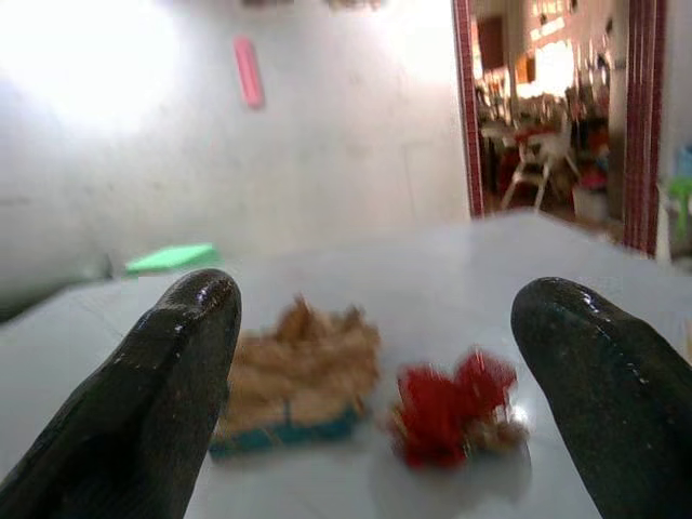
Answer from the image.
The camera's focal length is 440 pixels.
Prompt: depth of the surface at (x=382, y=457)
Answer in inches. Use a full sentence.
Response: The picture puts the surface at (x=382, y=457) at a depth of 9.5 inches.

Prompt: Looking at this photo, what's the depth of the surface at (x=231, y=403)? Answer in inches. Use a full sentence.
Response: The picture puts the surface at (x=231, y=403) at a depth of 11.4 inches.

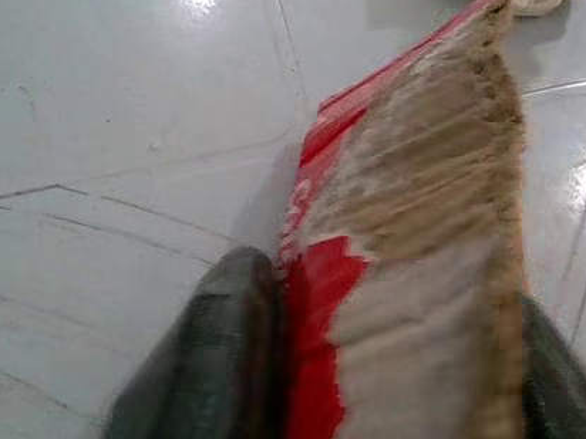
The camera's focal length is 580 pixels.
Prompt: depth of the surface at (x=6, y=145)
Answer in inches. Use a full sentence.
Response: The picture puts the surface at (x=6, y=145) at a depth of 4.9 inches.

Prompt: Looking at this photo, what's the depth of the surface at (x=545, y=438)? Answer in inches. Use a full sentence.
Response: The picture puts the surface at (x=545, y=438) at a depth of 2.5 inches.

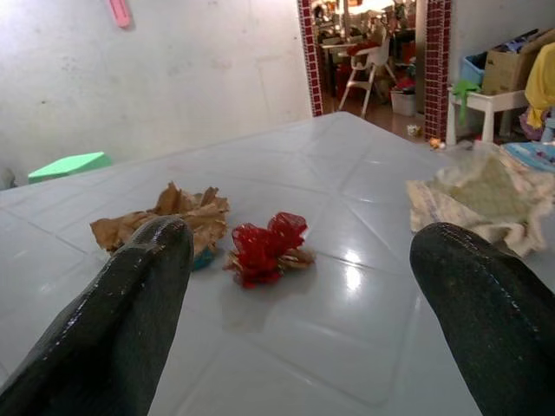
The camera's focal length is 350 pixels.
Prompt: depth of the surface at (x=222, y=236)
Answer in inches. Use a full sentence.
Response: The picture puts the surface at (x=222, y=236) at a depth of 13.9 inches.

Prompt: Looking at this photo, what's the depth of the surface at (x=425, y=251)? Answer in inches. Use a full sentence.
Response: The picture puts the surface at (x=425, y=251) at a depth of 3.8 inches.

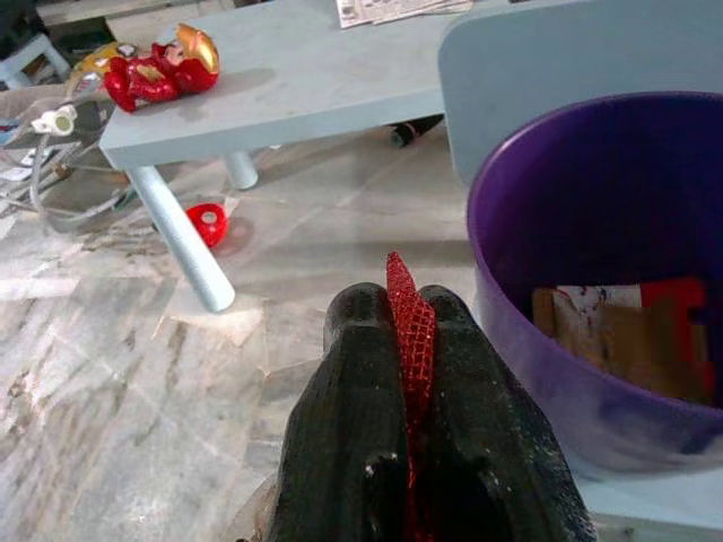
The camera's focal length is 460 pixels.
Prompt: depth of the surface at (x=347, y=37)
Answer in inches. Use a full sentence.
Response: The picture puts the surface at (x=347, y=37) at a depth of 33.6 inches.

Prompt: Looking at this photo, what's the depth of the surface at (x=705, y=97)? Answer in inches. Use a full sentence.
Response: The picture puts the surface at (x=705, y=97) at a depth of 14.5 inches.

